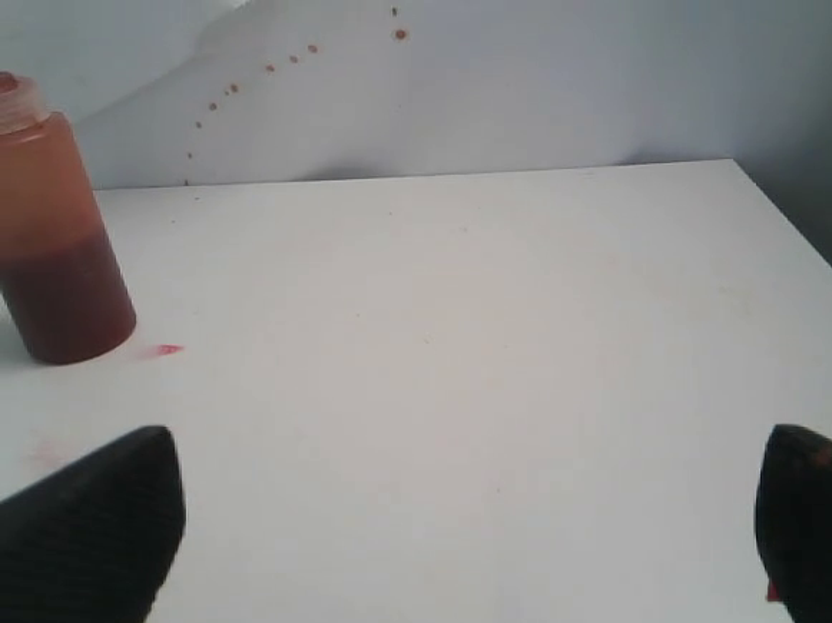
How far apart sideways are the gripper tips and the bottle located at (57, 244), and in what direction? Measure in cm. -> Left 23.8 cm
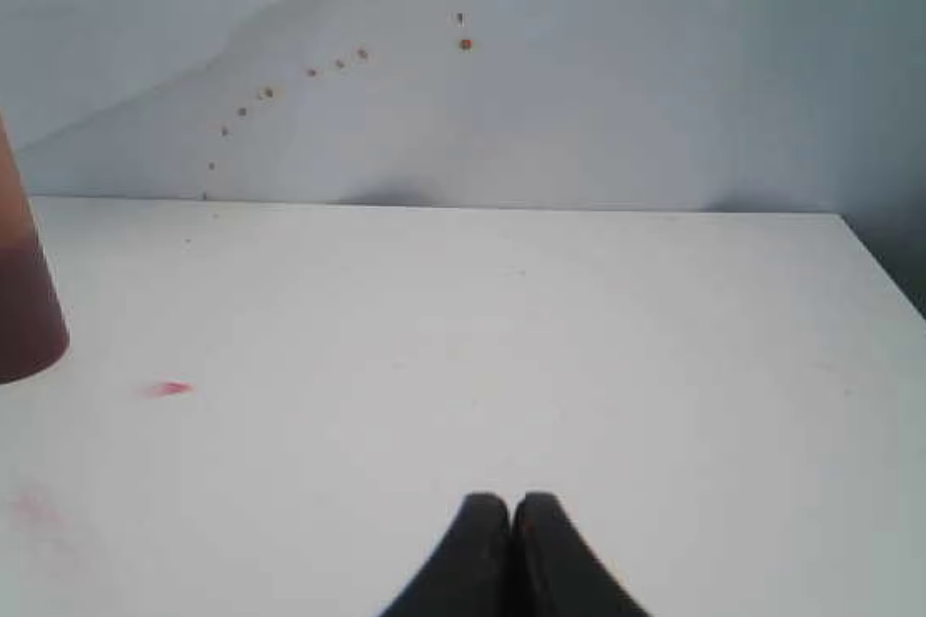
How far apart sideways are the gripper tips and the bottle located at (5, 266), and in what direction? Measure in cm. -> Left 25.0 cm
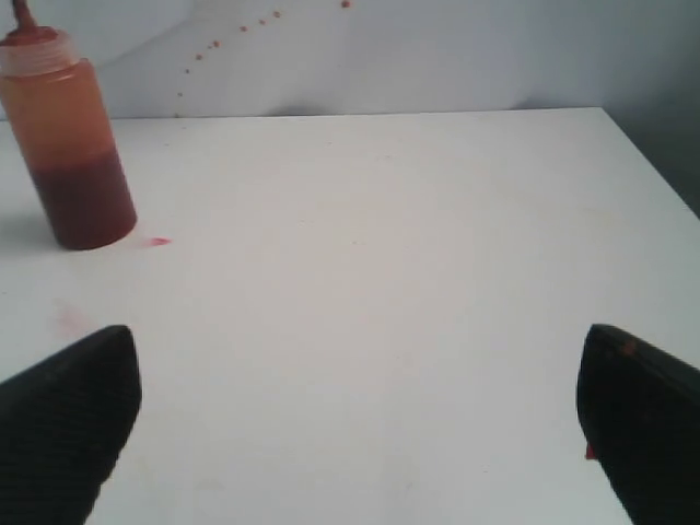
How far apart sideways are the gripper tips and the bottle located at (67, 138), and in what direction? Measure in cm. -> Left 21.5 cm
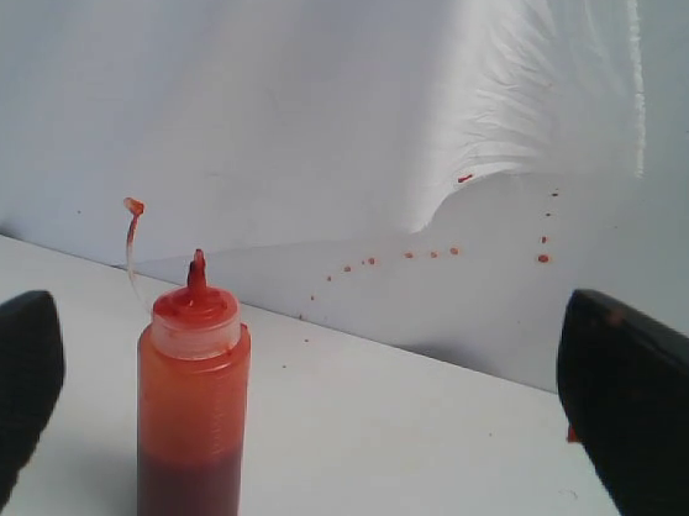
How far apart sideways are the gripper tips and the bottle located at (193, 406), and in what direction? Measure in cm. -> Left 6.3 cm
